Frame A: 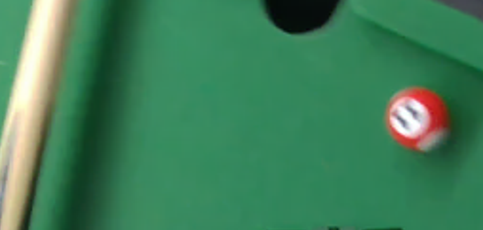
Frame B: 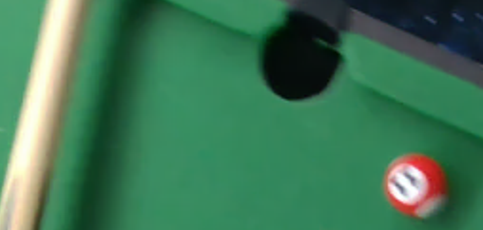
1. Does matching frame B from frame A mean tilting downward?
no
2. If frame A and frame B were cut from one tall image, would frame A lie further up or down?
down
